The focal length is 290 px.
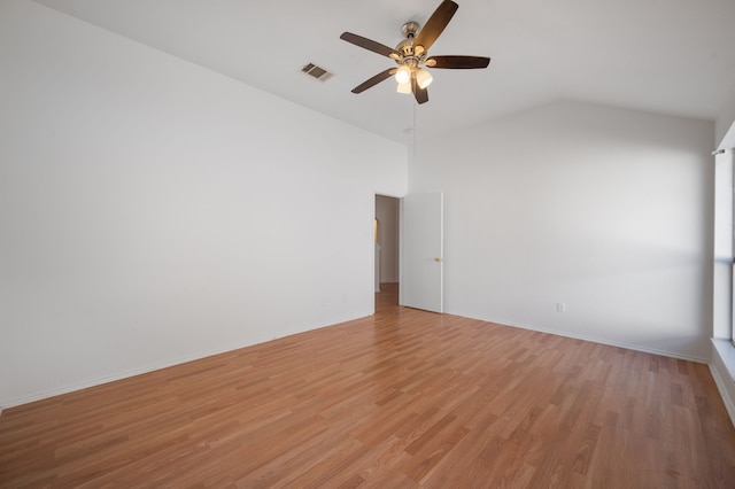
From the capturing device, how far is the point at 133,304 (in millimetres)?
2881

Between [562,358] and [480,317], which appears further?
[480,317]

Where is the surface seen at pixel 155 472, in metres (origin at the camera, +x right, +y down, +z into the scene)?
(-1.21, 1.30, 1.67)

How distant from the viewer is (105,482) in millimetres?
1598

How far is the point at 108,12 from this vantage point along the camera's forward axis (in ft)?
8.25

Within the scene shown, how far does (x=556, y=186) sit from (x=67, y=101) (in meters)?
5.61

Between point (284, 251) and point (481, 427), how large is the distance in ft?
10.0

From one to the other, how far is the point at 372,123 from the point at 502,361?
3920 mm

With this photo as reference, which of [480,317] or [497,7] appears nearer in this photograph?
[497,7]

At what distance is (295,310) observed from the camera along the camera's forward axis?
4.22m

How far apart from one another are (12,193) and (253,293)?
7.29ft

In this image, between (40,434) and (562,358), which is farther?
(562,358)

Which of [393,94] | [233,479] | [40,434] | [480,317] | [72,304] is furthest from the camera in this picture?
[480,317]

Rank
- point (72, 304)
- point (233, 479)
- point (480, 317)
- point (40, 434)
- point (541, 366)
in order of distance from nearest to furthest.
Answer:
point (233, 479) → point (40, 434) → point (72, 304) → point (541, 366) → point (480, 317)

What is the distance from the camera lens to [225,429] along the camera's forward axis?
6.79 feet

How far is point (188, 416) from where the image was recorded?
2.23 meters

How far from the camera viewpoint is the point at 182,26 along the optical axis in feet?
8.84

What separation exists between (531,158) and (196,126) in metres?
4.55

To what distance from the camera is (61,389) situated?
2.53 m

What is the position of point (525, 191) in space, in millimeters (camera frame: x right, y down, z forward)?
(2434, -823, 4535)

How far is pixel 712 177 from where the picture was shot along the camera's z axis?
10.5 ft

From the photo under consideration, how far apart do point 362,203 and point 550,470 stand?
4148 millimetres

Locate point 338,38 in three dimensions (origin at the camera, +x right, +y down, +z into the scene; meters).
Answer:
(-0.28, -1.98, 2.82)
